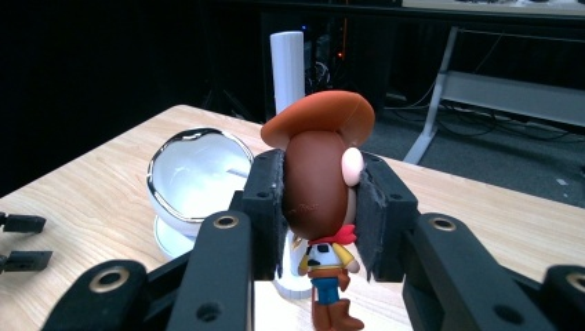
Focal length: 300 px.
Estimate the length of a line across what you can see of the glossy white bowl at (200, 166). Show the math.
True span ≈ 12.7 cm
Edges: (157, 215), (235, 137)
Apparent span = √((235 - 157)² + (215 - 137)²) = 110 px
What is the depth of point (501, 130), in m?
1.67
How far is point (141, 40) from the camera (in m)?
1.22
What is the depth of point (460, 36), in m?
1.54
